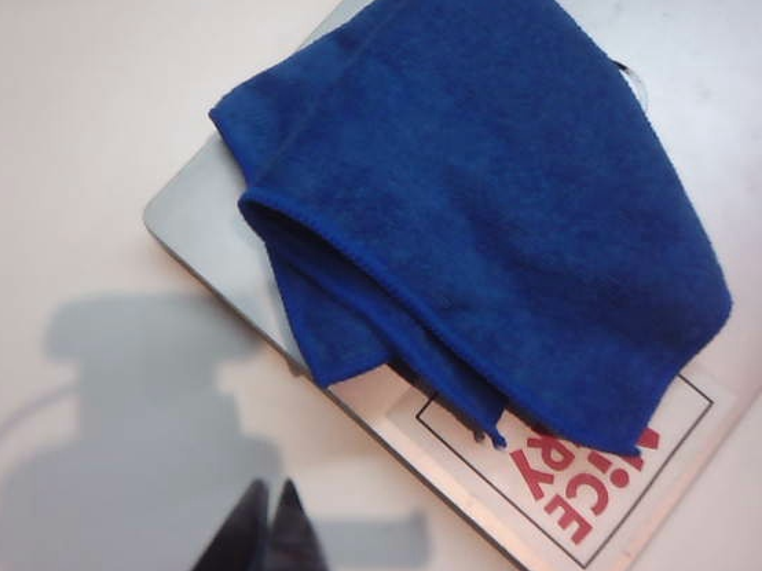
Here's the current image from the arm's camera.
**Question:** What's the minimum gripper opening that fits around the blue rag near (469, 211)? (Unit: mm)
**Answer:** 145 mm.

